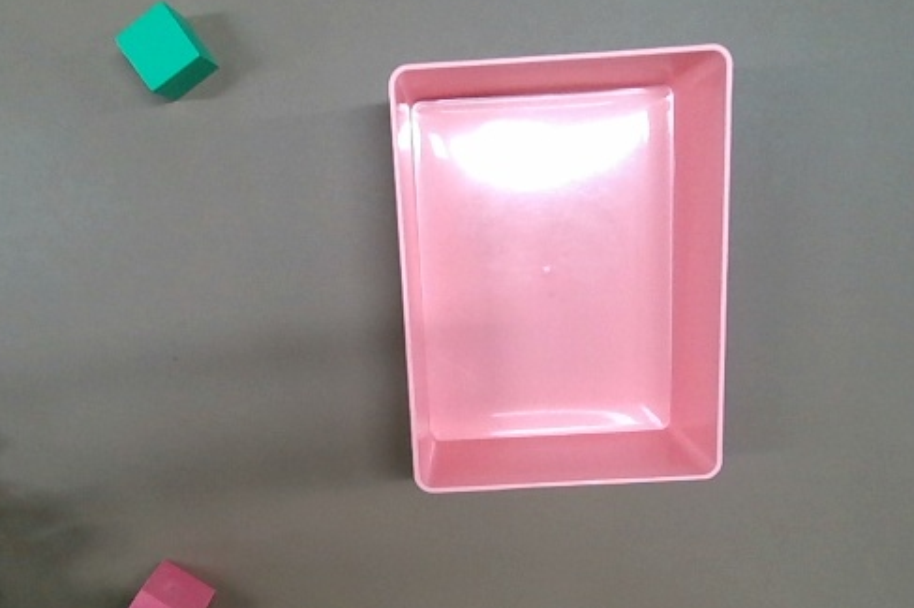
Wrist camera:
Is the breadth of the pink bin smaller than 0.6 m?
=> yes
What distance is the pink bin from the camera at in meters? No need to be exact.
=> 0.62 m
